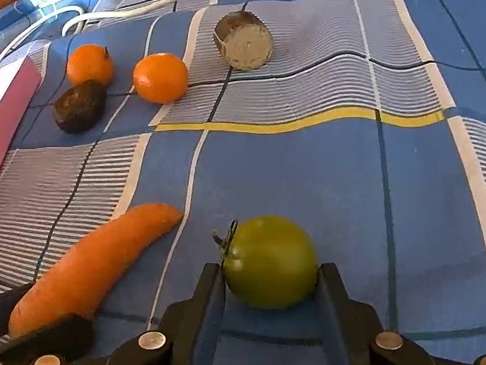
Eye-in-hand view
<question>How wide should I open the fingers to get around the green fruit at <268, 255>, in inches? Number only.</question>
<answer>1.2</answer>
